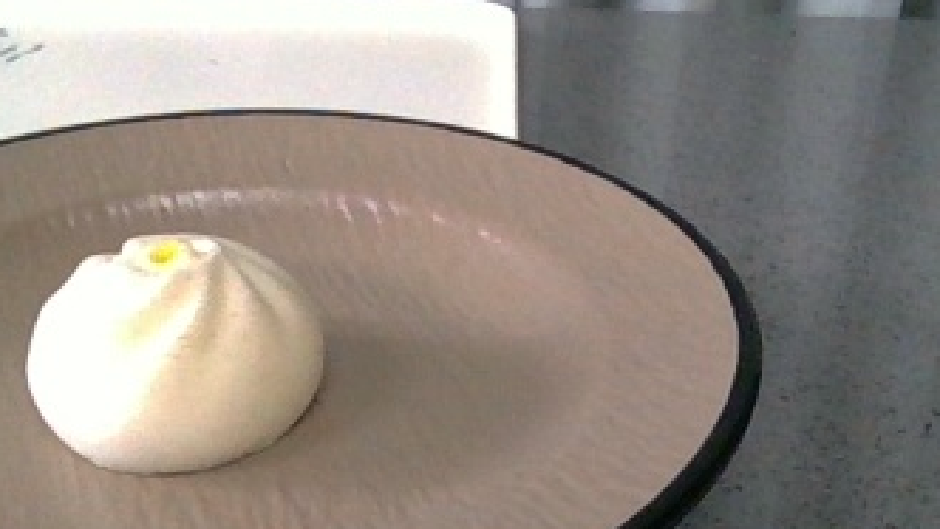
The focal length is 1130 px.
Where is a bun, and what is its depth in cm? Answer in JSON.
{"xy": [176, 355], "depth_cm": 21.1}
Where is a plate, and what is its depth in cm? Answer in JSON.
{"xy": [496, 306], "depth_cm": 27.2}
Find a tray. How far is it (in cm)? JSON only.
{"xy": [46, 80], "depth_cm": 52.1}
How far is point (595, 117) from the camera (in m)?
0.488
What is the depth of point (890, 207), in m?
0.401
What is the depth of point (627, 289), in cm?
25.1
